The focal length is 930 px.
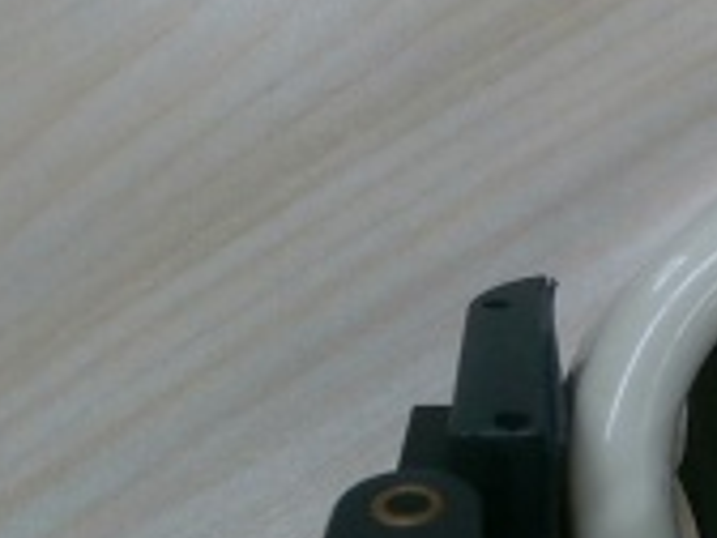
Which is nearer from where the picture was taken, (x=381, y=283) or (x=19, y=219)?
(x=381, y=283)

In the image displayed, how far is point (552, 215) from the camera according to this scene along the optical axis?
14.2cm

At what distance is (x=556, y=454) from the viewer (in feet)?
0.255

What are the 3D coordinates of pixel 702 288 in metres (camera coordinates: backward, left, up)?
(-0.085, -0.033, -0.002)

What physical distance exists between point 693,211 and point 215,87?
8.3 centimetres

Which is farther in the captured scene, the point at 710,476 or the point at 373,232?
the point at 373,232

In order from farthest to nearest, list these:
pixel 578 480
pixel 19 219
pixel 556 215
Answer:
pixel 19 219 > pixel 556 215 > pixel 578 480

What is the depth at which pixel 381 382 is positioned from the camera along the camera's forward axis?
0.139 metres

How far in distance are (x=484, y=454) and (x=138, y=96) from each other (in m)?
0.114

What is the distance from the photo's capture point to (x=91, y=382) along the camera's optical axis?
15.1 cm

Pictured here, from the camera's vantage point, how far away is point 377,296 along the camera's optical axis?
14.4cm

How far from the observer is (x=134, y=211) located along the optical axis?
0.161m

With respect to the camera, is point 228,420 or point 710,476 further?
point 228,420

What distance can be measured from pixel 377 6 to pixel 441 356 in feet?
0.214

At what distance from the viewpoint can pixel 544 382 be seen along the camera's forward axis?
8.3cm

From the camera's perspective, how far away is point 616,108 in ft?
0.478

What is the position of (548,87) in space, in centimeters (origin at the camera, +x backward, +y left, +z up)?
(-15.0, -3.1, 3.0)

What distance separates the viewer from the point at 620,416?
8.3cm

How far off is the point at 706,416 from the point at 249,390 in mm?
76

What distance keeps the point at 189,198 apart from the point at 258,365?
3.2 centimetres

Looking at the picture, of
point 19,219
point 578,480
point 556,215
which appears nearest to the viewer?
point 578,480

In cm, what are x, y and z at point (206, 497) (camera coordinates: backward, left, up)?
(-13.9, 2.1, -3.3)
